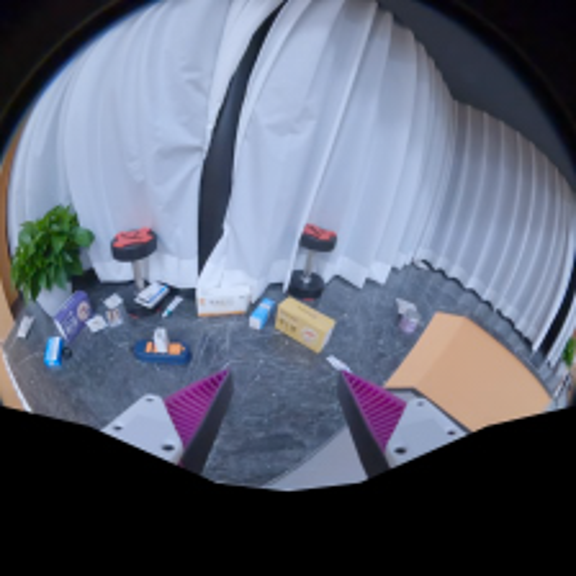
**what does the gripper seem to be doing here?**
it looks like it's open and getting ready to pick up one of the items scattered on the floor.

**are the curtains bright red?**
no, the curtains are white.

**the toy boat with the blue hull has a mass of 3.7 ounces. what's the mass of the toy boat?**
3.7 ounces

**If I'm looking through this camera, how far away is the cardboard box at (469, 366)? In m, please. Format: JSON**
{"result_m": 1.123}

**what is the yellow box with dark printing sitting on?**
it's sitting on the dark grey floor.

